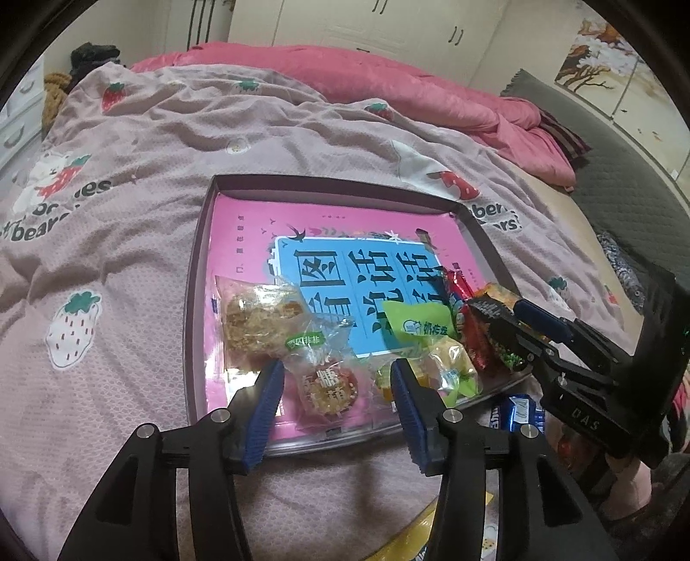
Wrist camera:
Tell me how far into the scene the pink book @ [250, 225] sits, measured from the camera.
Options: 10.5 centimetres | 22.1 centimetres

22.1 centimetres

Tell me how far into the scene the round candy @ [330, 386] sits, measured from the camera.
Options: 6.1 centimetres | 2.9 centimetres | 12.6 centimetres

12.6 centimetres

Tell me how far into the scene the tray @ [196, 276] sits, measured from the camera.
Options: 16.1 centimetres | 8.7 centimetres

16.1 centimetres

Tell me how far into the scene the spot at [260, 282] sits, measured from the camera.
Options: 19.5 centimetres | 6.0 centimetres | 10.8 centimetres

19.5 centimetres

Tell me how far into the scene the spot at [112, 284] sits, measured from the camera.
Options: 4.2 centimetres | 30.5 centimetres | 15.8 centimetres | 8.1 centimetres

15.8 centimetres

